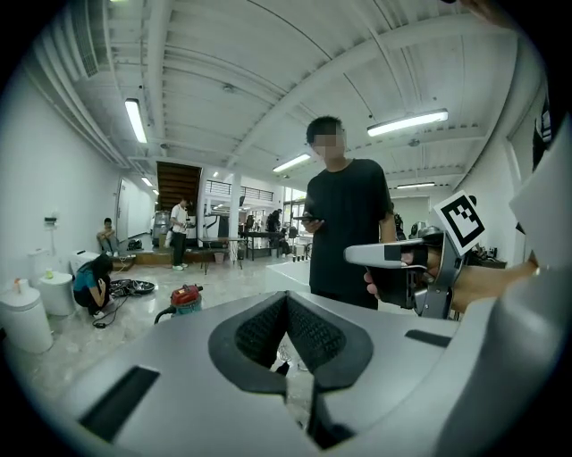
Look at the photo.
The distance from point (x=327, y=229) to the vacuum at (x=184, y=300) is 1.44m.
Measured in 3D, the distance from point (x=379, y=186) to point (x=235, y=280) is 2.77m.
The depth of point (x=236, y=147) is 2.88m.
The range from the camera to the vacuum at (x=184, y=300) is 1.04m.
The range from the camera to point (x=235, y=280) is 2.53m.
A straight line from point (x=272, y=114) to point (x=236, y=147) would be 1.50m long.
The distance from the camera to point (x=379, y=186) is 0.59m.
